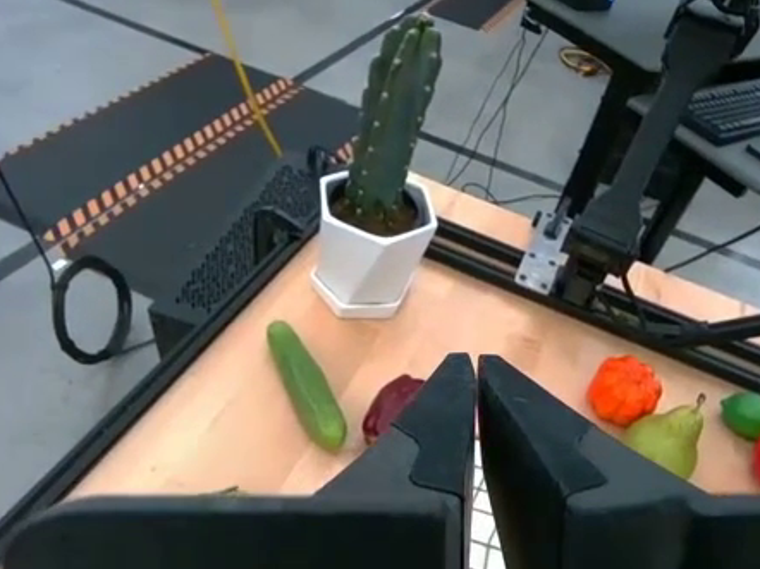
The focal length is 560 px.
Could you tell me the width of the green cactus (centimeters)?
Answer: 5.6
